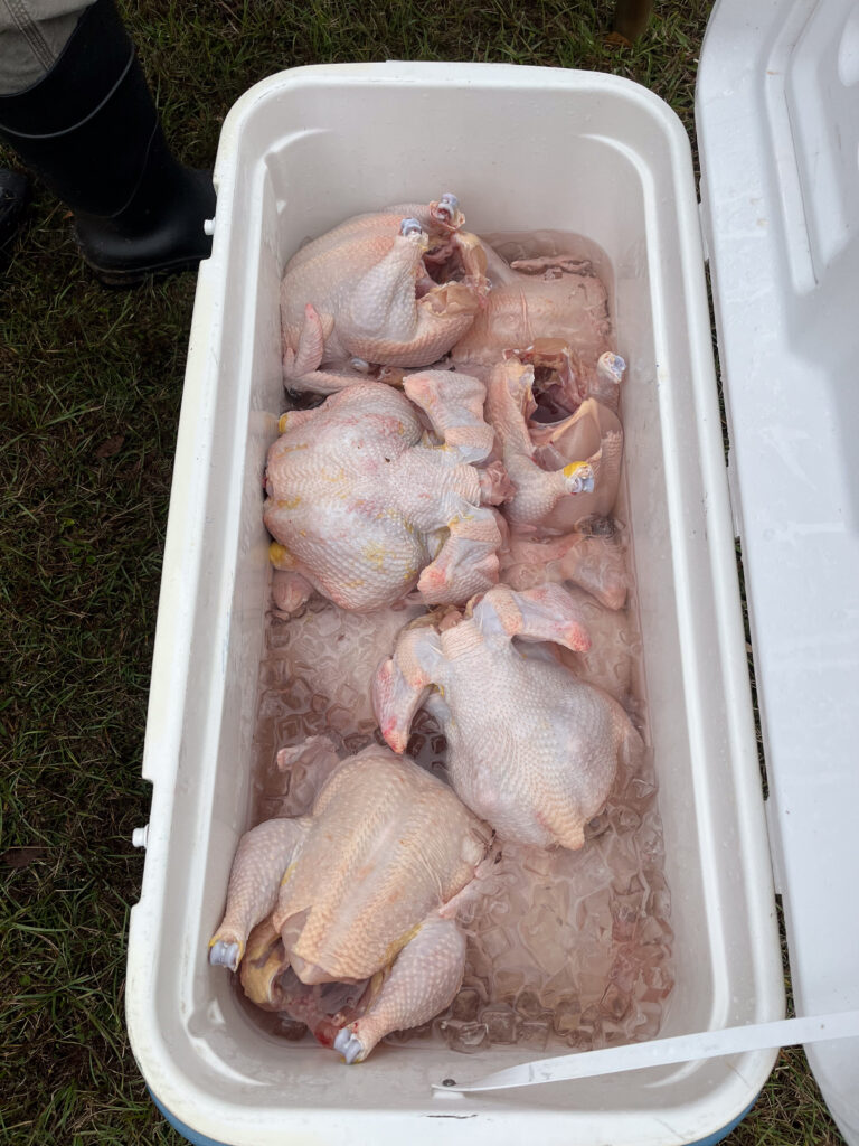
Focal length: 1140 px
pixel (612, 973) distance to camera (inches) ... 37.6
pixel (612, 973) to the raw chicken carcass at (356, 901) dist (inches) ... 9.3
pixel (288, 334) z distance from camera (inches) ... 44.3
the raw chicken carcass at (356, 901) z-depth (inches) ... 34.7
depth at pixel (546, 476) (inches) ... 41.1
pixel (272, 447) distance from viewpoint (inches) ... 41.4
